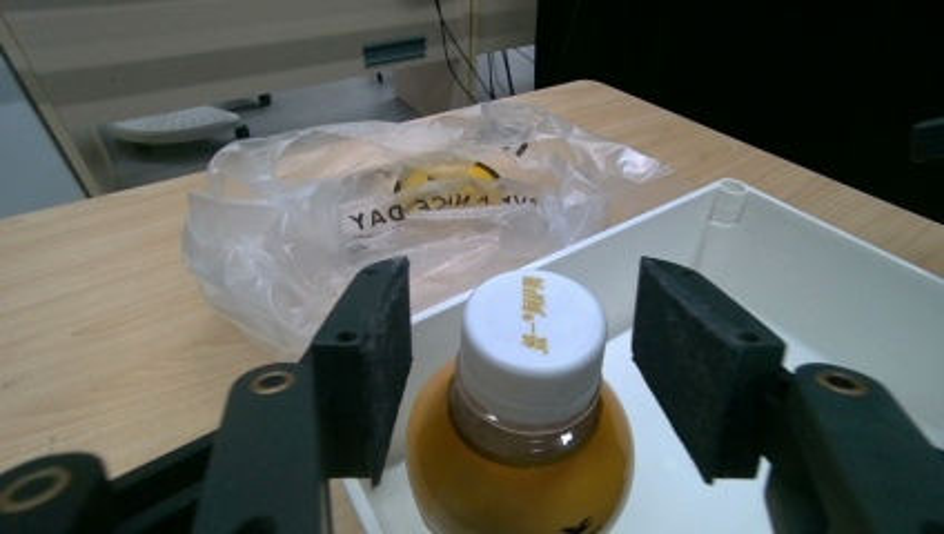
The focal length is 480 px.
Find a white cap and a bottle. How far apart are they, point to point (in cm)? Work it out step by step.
White cap: at (533, 348), depth ≈ 8.0 cm
Bottle: at (519, 434), depth ≈ 8.3 cm
Offset across the image ≈ 1.5 cm
Depth offset = 8.3 − 8.0 = 0.3 cm
Total distance = √(offset across the image² + depth offset²) = √(1.5² + 0.3²) = 1.5 cm
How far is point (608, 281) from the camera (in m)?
0.285
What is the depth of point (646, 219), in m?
0.279
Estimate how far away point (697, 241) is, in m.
0.326
